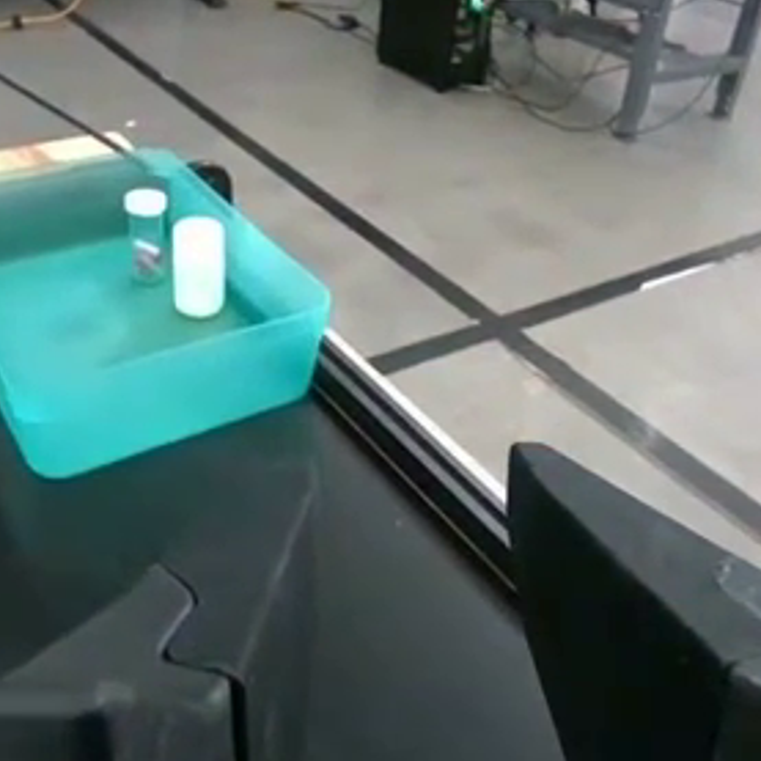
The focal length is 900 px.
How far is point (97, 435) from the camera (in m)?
0.463
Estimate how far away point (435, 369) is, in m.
1.978
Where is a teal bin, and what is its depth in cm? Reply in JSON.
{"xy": [116, 375], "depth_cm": 44.8}
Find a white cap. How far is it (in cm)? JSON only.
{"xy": [201, 267], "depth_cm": 57.8}
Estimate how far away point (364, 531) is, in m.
0.449
